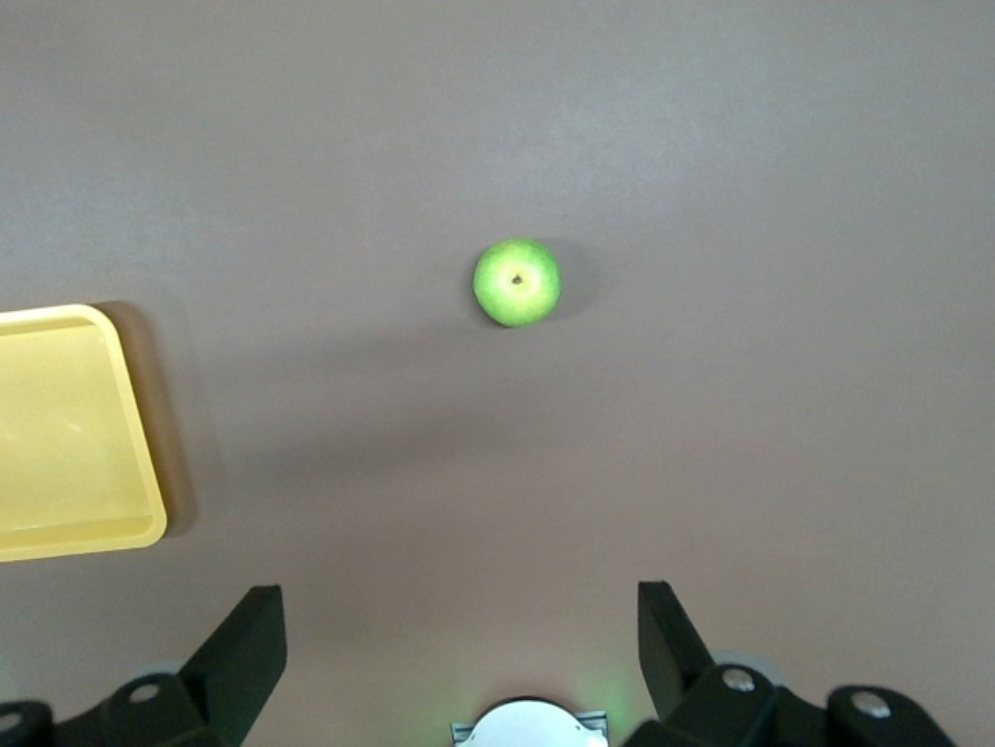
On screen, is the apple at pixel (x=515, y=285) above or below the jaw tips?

Above.

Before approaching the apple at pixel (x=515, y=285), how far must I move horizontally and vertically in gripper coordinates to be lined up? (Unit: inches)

1.1 inches right / 3.8 inches up.

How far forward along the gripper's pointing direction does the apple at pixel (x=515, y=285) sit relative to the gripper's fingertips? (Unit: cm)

37.6 centimeters.

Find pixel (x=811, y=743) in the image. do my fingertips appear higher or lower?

Higher.

